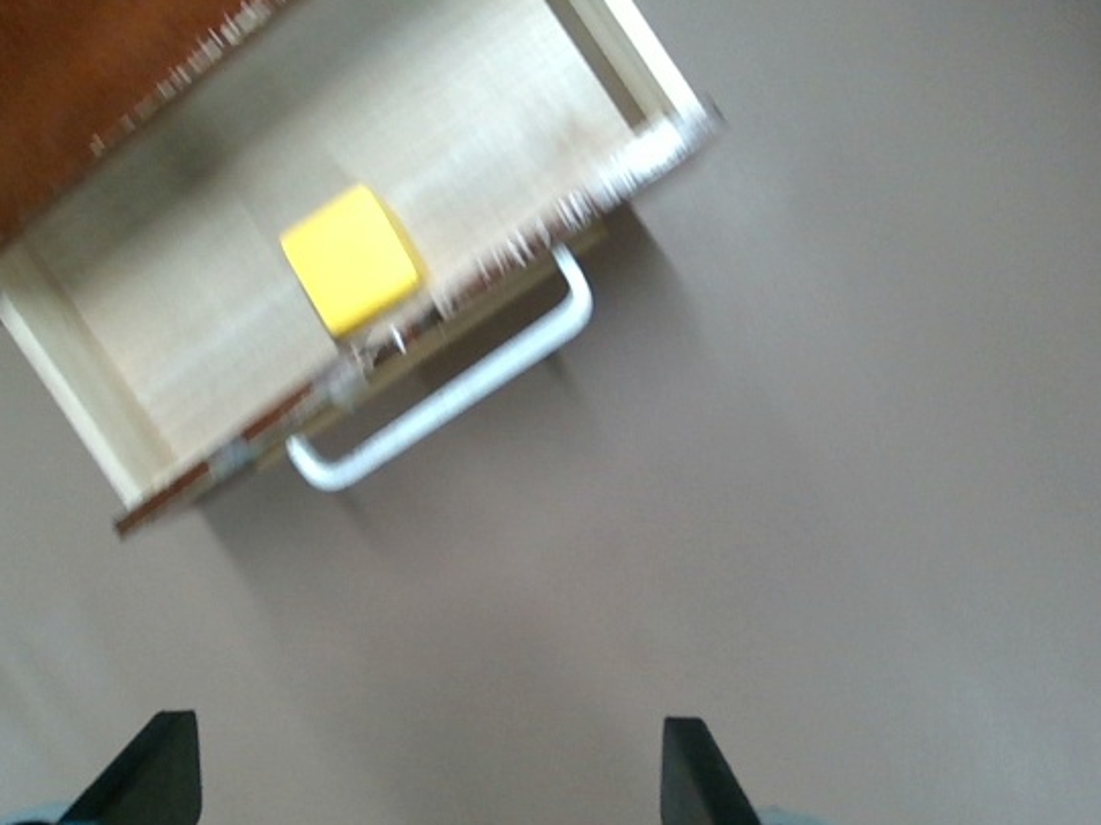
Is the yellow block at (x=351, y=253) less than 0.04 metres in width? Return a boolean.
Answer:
False
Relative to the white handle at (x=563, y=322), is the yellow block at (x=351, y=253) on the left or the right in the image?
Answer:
left
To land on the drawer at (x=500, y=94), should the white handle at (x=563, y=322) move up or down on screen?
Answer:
up
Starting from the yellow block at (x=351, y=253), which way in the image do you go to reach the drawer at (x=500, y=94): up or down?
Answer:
up
